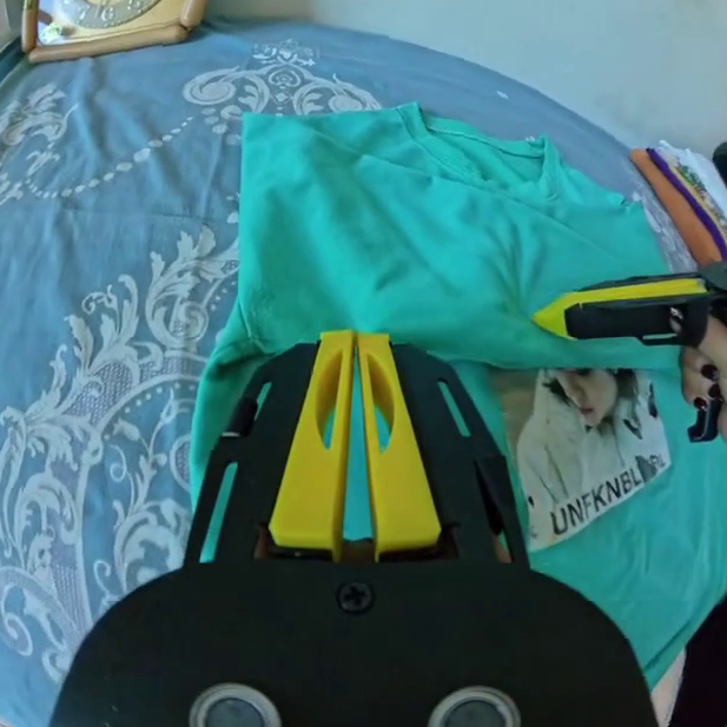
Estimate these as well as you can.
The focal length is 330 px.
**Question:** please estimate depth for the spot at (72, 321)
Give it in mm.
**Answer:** 176 millimeters

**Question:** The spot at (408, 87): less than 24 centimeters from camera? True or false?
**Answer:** False

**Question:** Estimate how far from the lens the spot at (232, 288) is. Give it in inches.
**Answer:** 8.6 inches

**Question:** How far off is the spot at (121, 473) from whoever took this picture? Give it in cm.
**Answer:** 15.9 centimeters

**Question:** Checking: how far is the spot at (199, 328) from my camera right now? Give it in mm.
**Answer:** 202 millimeters

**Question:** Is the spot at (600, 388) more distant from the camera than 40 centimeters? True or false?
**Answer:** False

